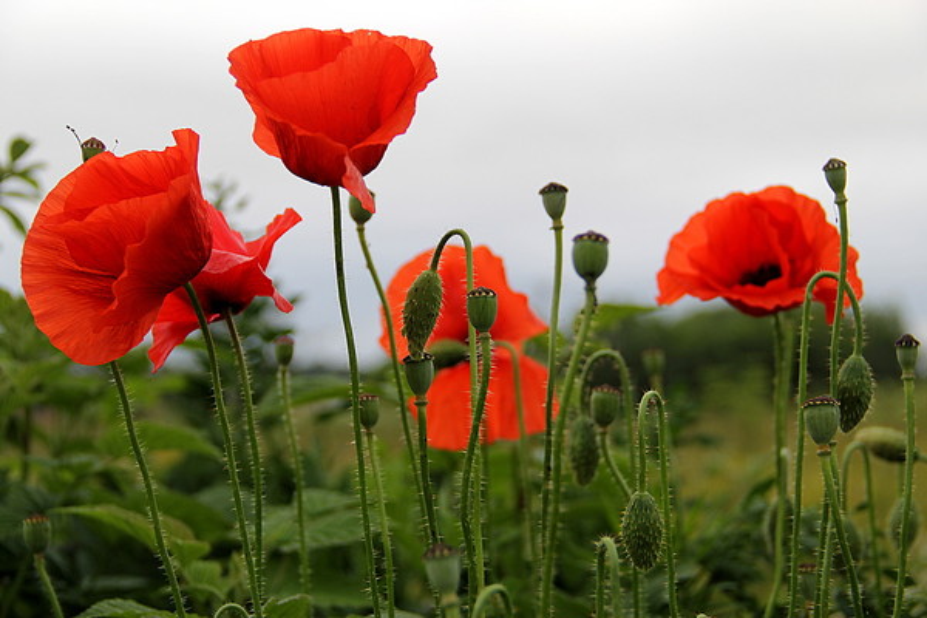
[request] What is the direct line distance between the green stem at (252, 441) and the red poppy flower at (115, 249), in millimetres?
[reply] 65 mm
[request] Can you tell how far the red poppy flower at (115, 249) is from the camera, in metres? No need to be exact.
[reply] 0.48 m
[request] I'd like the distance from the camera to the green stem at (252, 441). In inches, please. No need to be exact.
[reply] 19 in
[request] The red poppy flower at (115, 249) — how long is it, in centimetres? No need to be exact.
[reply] 7 cm
